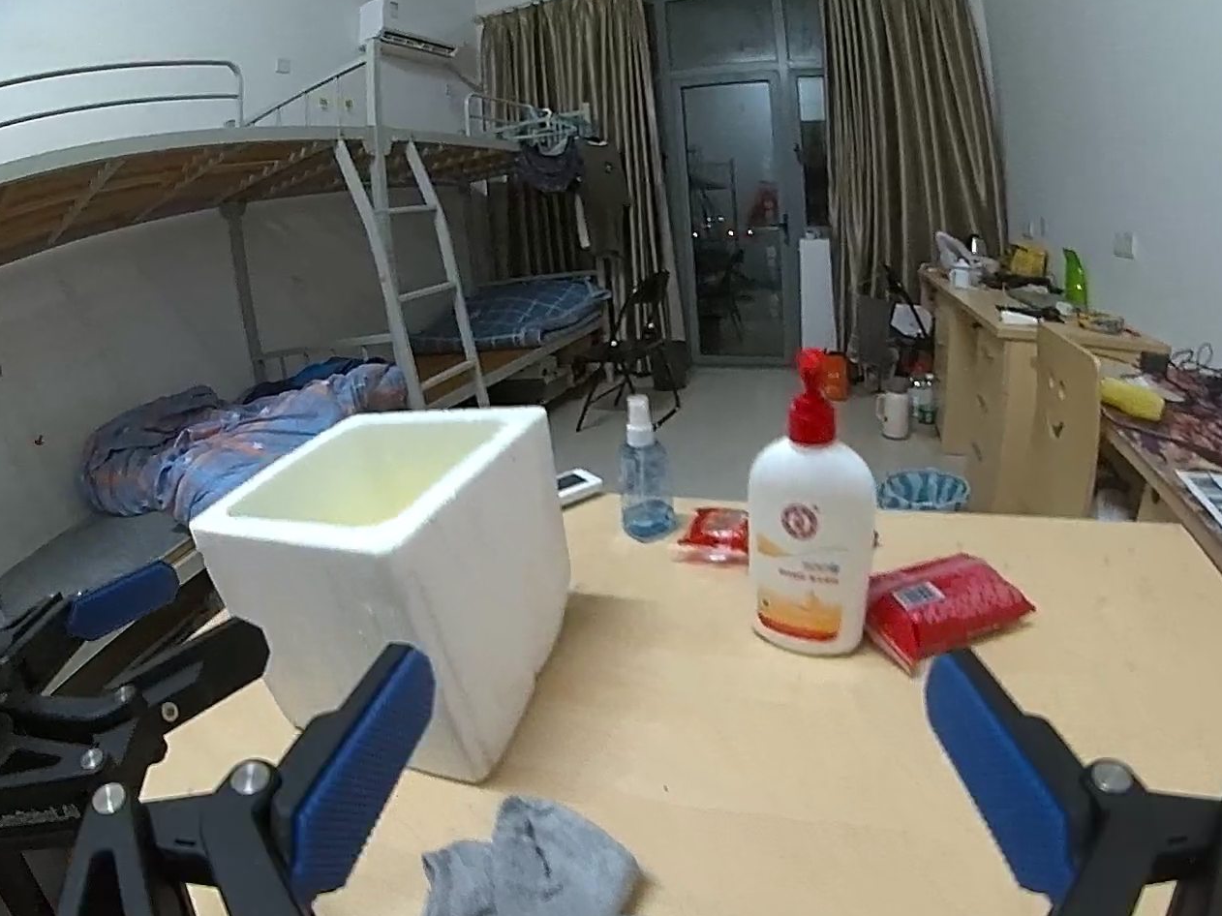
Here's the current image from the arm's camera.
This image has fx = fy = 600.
If a robot cleared objects in order of distance from the camera, farthest first, would the white lotion pump bottle at (812, 542) be cleared before the small spray bottle at (645, 479)?
Answer: No.
Suppose a calibration error shifted a marker from the white lotion pump bottle at (812, 542) to the crumpled grey sock at (527, 903). In which direction is the shift, left or right?
Answer: Left.
Suppose the right side of the image were blacked out. Would the white lotion pump bottle at (812, 542) be hidden?
Answer: Yes.
For a person standing where the camera is and facing the same way, which hand, left or right, is farther from the white foam box at (396, 555)?
Answer: Right.
